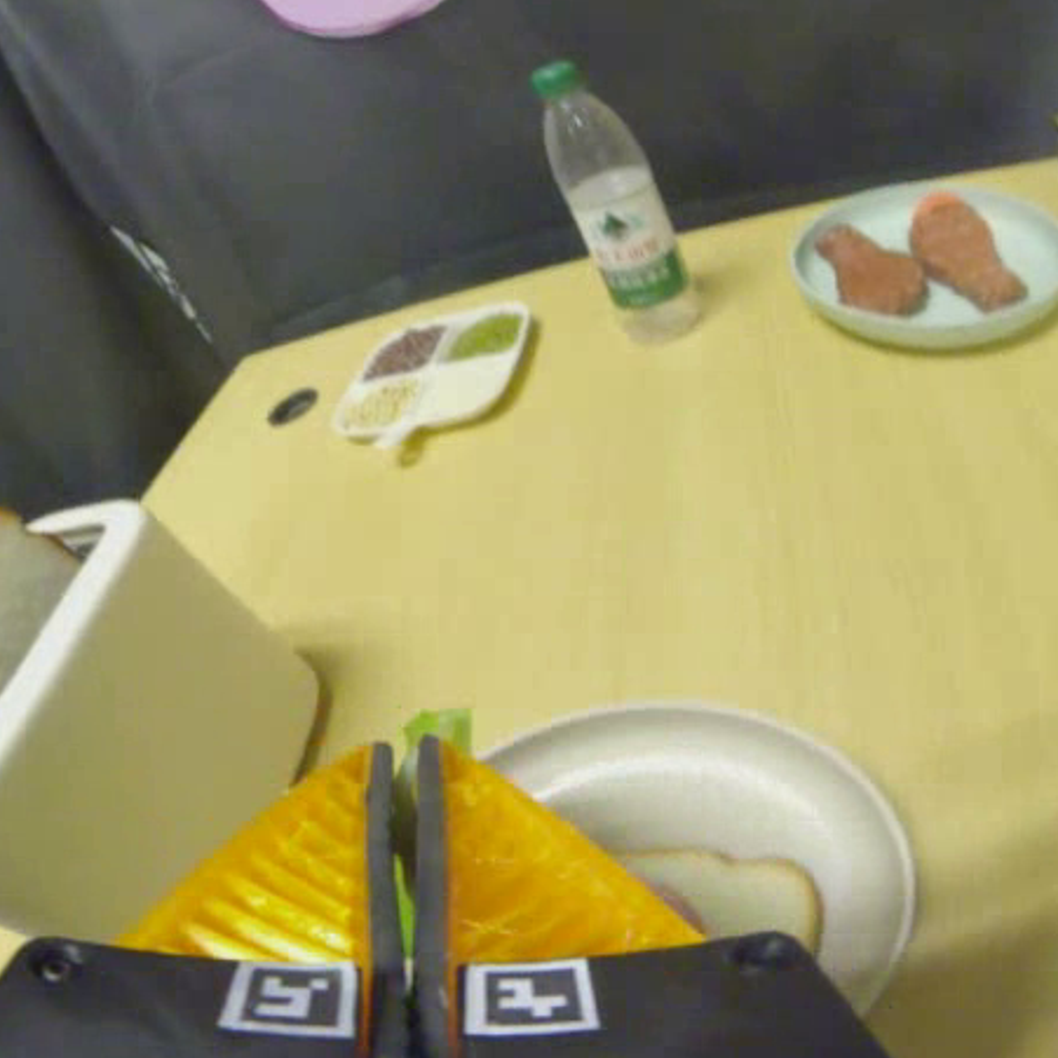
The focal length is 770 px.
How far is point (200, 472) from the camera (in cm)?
71.6
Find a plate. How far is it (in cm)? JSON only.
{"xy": [754, 777], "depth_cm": 25.5}
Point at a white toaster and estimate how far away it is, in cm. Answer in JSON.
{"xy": [97, 747], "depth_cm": 25.3}
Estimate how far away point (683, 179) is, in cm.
75.2
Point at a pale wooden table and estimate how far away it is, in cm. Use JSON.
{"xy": [894, 521], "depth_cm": 34.3}
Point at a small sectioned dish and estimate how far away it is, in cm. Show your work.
Pixel: (439, 369)
Opposite edges: (338, 408), (531, 343)
Span in pixels = sqrt((531 - 338)^2 + (408 - 343)^2) = 204 px
True span: about 17.6 cm
Depth = focal length * true span / span in pixels = 770 * 17.6 / 204 = 66.4 cm
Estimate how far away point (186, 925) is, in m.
0.082
